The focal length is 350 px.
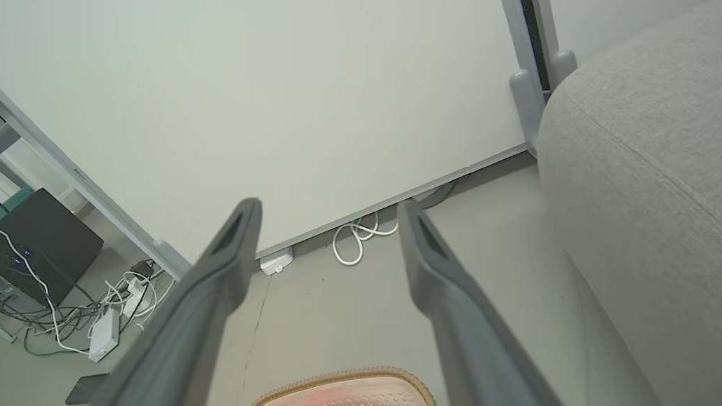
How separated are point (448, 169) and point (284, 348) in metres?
0.540

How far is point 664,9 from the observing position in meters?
0.608

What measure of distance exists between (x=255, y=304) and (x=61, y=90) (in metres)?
0.658

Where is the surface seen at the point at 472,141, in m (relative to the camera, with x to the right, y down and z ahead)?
(0.237, -0.131, 0.754)

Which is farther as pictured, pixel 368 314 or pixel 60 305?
pixel 60 305

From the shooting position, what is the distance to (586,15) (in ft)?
2.010

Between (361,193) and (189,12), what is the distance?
507 millimetres

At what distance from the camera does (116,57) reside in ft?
2.000

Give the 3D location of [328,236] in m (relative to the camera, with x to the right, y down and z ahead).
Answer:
(-0.096, 0.096, 0.968)

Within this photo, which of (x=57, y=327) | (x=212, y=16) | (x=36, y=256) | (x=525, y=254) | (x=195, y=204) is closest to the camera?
(x=212, y=16)

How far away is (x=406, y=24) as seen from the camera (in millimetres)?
609

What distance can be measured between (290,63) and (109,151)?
47.6 cm

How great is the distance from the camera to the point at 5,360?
1376 mm

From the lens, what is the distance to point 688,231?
23.3 cm

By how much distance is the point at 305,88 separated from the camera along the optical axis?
2.190ft

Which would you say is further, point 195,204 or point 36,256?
point 36,256

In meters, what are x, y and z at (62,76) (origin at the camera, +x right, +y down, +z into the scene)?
(-0.607, -0.258, 0.623)

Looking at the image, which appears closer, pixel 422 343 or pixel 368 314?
pixel 422 343

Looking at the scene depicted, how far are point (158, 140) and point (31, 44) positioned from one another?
28.9 cm

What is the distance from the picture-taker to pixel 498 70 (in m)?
0.665

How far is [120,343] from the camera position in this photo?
1058 mm

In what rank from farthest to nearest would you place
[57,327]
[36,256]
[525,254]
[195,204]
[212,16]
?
[36,256] → [57,327] → [195,204] → [525,254] → [212,16]

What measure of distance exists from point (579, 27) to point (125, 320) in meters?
1.526
